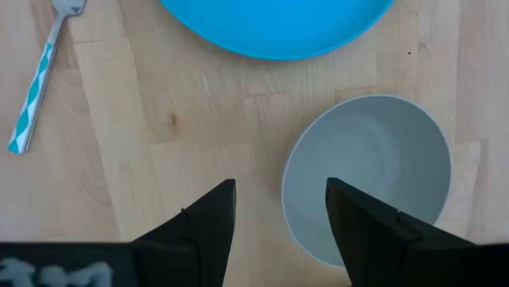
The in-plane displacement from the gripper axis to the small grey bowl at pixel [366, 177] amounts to 0.11 m right and 0.07 m down.
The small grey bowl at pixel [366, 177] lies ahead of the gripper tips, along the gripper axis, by 0.15 m.
